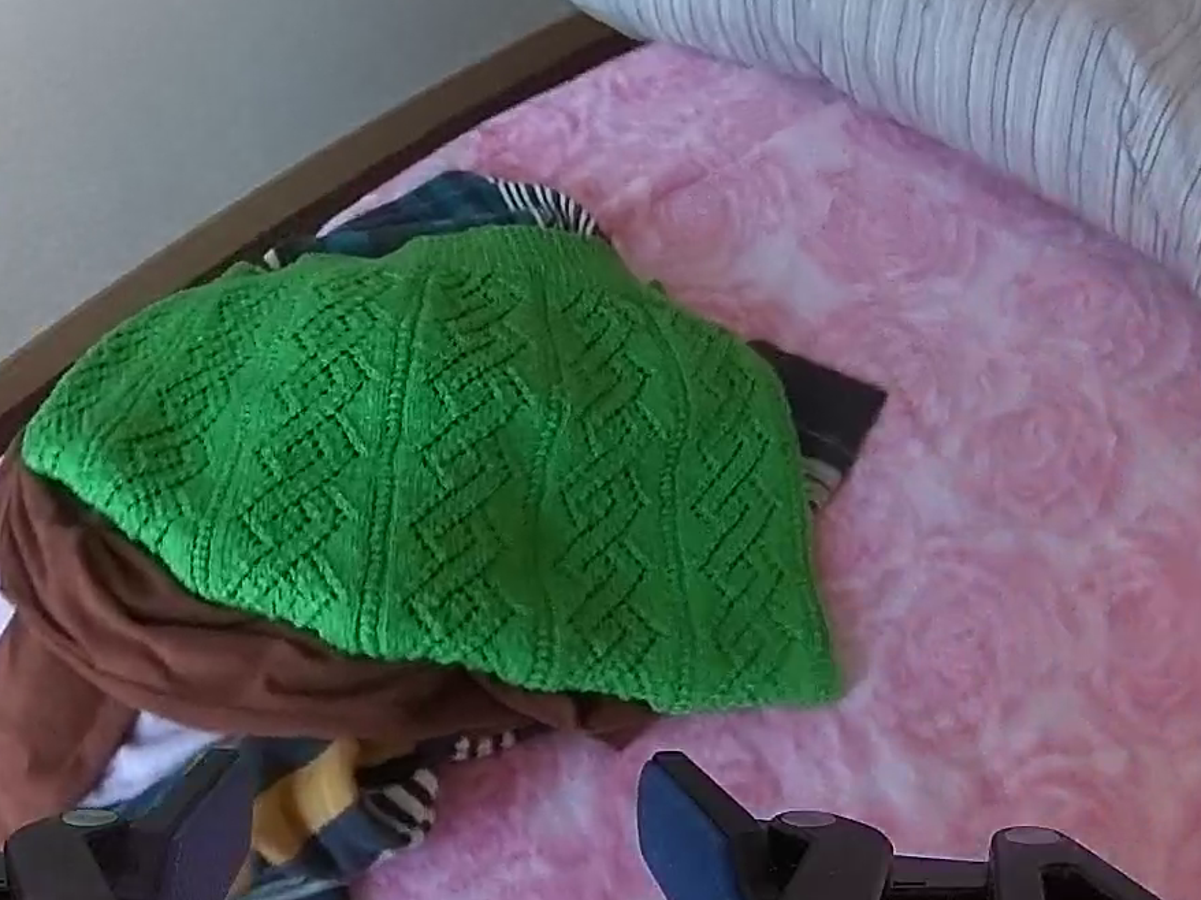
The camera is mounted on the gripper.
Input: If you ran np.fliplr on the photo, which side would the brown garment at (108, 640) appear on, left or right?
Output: right
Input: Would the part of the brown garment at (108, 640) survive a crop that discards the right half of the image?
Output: yes
